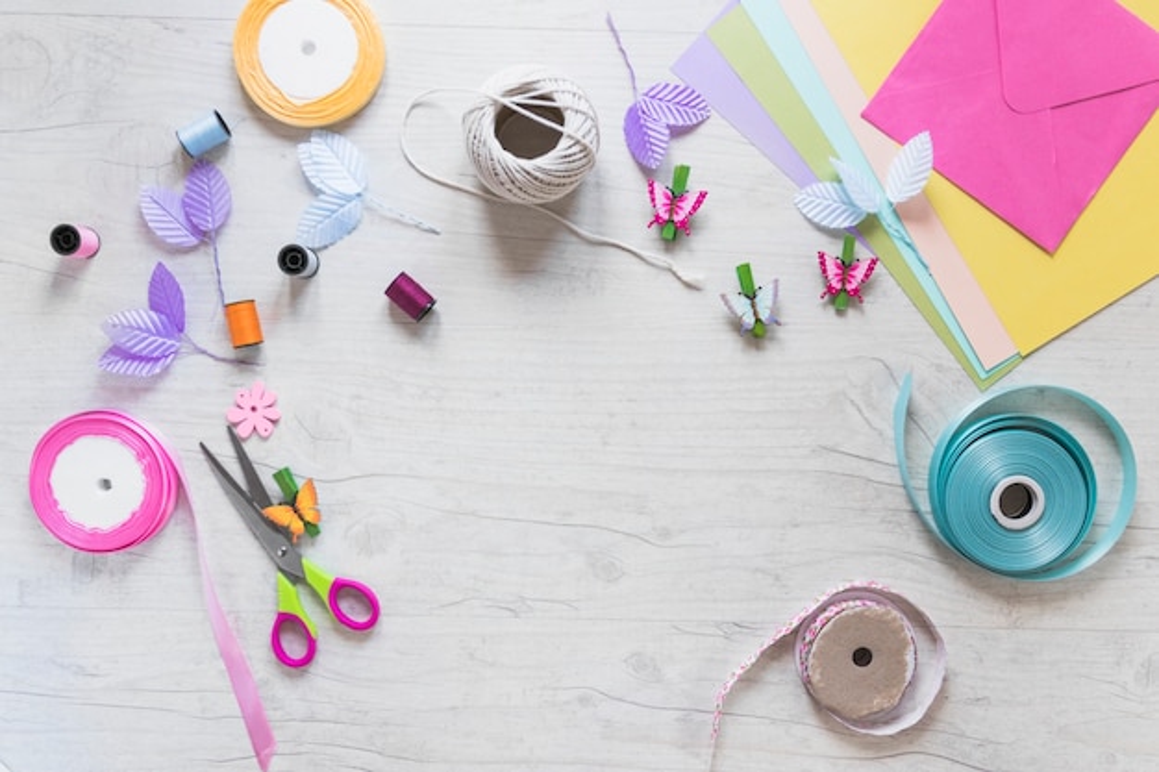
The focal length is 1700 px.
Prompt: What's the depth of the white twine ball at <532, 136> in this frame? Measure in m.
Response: 0.988 m

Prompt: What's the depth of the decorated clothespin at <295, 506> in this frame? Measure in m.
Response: 0.997 m

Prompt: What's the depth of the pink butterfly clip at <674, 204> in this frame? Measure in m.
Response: 0.995 m

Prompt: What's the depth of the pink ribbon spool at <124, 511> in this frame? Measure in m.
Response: 0.997 m

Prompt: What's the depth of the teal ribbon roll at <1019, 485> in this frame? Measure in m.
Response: 1.012 m

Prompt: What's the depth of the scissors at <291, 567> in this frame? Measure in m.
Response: 0.997 m

